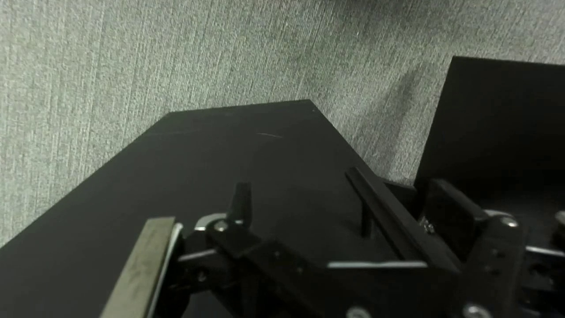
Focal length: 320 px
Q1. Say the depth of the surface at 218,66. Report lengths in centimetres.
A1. ~80.3 centimetres

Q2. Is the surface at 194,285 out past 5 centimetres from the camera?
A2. yes

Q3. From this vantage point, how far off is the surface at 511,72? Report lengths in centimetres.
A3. ~54.1 centimetres

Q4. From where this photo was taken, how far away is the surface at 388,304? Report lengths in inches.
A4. ~3.2 inches

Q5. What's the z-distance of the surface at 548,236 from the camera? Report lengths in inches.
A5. ~4.5 inches

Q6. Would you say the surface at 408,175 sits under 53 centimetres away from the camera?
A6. no

